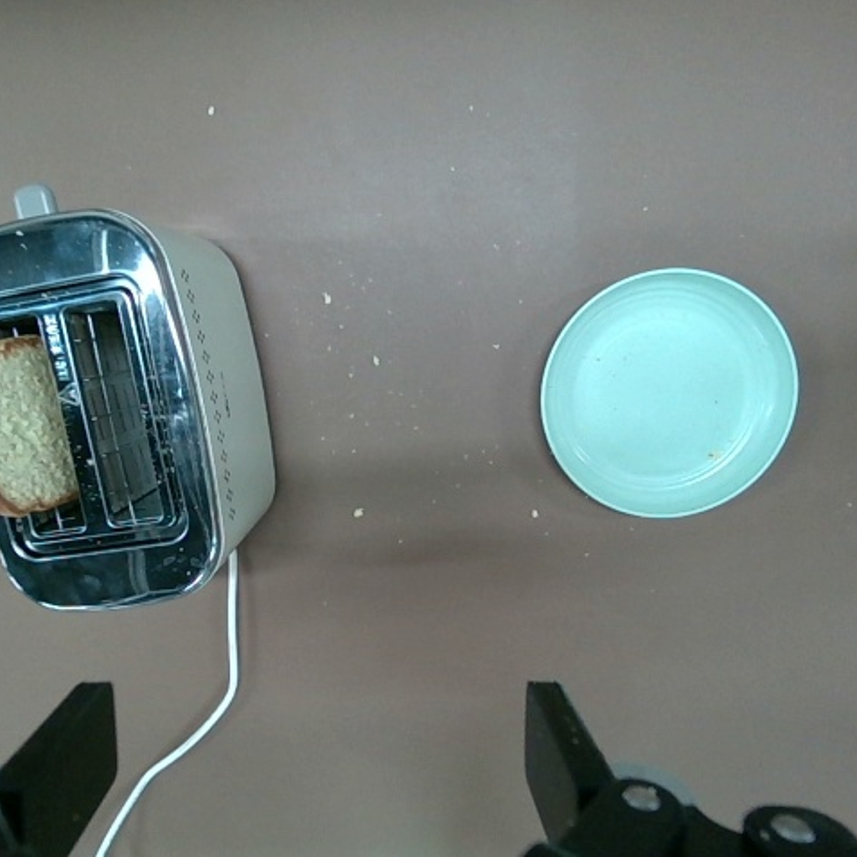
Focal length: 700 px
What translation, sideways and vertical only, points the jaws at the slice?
It needs 20.1 cm to the left and 4.4 cm up.
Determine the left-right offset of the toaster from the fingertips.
15.7 cm to the left, more or less.
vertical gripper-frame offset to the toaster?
5.3 cm up in the wrist view.
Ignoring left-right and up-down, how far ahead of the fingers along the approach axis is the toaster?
28.6 cm along the approach axis.
